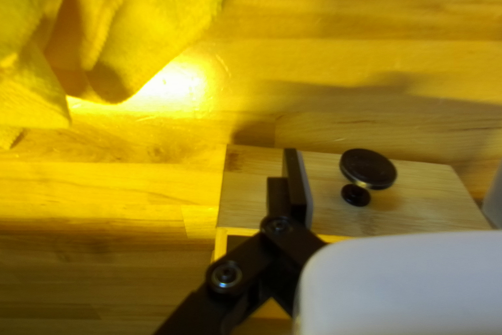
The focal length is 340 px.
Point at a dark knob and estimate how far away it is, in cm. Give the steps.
Position in the image: (366, 167)
Opposite edges: (340, 159), (396, 177)
Size in pixels = √((396 - 340)² + (177 - 159)²) = 59 px
Physical size ≈ 3.0 cm
Distance from the camera = focal length · physical size / size in pixels = 340 · 3.0 / 59 = 17.3 cm
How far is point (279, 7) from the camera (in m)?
0.169
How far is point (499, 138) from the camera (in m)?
0.223
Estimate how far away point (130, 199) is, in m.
0.270
